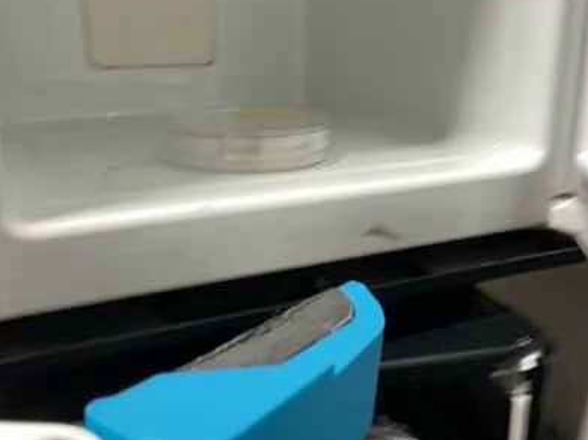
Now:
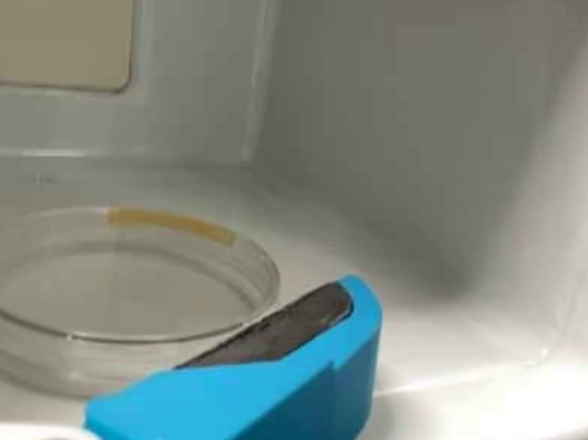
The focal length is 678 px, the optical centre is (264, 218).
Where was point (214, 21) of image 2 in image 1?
[268, 8]
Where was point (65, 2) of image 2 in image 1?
[172, 7]
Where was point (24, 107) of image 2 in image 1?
[152, 81]
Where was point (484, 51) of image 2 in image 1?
out of view
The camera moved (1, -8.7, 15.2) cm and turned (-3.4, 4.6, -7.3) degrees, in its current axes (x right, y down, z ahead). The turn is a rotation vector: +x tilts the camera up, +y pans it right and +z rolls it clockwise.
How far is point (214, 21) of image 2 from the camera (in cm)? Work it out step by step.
Match in image 1: (268, 8)
Lens distortion: small
Corrected for the turn = (268, 8) rotated by (3.4, -4.6, 7.3) degrees = (243, -38)
Disparity in y = -38 − 21 = -59 px
Pixels from centre = -38 − 218 = -256 px
Depth = (focal length × move down − pixels from centre × move ahead) / disparity = (678 × (-8.7) − (-256) × 15.2) / (-59) = (-5898.6 − (-3891.2)) / (-59) = -2007.4 / (-59) = 34.0 cm
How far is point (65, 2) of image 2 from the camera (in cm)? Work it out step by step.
Match in image 1: (172, 7)
Lens distortion: small
Corrected for the turn = (172, 7) rotated by (3.4, -4.6, 7.3) degrees = (145, -55)
Disparity in x = 145 − 65 = 80 px
Pixels from centre = 145 − 264 = -119 px
Depth = (focal length × move right − pixels from centre × move ahead) / disparity = (678 × 1 − (-119) × 15.2) / 80 = (678 − (-1808.8)) / 80 = 2486.8 / 80 = 31.1 cm
